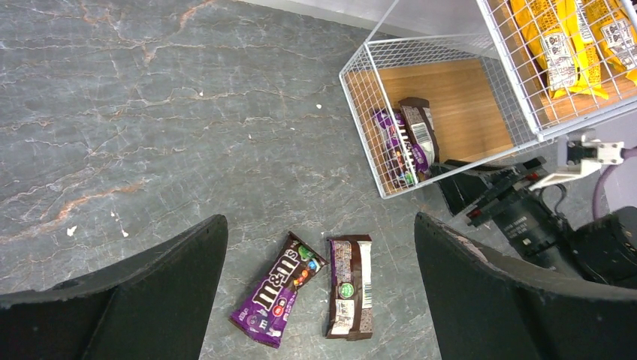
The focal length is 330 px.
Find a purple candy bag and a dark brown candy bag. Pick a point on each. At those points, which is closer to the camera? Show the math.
Purple candy bag: at (259, 318), depth ≈ 34.8 cm
Dark brown candy bag: at (350, 247), depth ≈ 41.1 cm
Depths: 34.8 < 41.1
Closer: purple candy bag
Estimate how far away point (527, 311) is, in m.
0.07
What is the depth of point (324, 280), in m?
0.41
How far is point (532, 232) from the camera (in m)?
0.34
